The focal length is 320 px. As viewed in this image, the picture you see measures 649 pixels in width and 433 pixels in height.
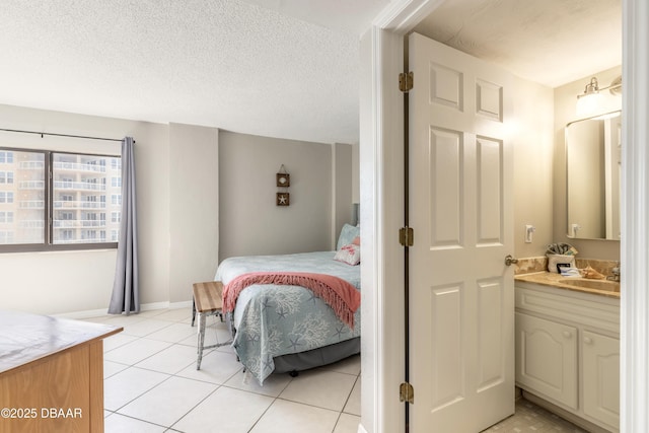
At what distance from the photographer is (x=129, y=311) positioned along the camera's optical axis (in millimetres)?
3852

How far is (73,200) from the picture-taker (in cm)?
378

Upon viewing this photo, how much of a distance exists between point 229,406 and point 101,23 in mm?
2544

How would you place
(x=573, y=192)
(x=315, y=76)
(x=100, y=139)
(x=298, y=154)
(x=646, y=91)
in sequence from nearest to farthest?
(x=646, y=91) < (x=573, y=192) < (x=315, y=76) < (x=100, y=139) < (x=298, y=154)

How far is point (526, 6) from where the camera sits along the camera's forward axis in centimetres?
152

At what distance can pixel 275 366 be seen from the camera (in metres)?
2.30

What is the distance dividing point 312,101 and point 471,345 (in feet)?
8.76

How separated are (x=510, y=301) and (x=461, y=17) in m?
1.58

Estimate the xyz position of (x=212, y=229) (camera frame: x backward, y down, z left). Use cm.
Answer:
(-429, 18, 151)

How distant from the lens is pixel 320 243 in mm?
5164

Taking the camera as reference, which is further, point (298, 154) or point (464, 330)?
point (298, 154)

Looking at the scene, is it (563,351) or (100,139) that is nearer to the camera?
(563,351)

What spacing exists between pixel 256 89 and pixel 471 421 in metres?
3.01

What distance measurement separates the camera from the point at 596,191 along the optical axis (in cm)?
211

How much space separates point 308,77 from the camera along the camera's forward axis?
108 inches

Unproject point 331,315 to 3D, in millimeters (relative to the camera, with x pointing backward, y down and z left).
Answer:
(-2471, 774, -51)

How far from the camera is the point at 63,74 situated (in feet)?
8.77

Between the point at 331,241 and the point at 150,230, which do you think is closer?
the point at 150,230

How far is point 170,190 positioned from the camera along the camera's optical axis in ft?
13.3

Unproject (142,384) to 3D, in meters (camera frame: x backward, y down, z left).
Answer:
(-2.28, 1.21, 1.31)

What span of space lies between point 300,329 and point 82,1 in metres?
2.43

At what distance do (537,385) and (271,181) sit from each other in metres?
3.88

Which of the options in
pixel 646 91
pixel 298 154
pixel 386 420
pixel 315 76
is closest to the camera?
pixel 646 91
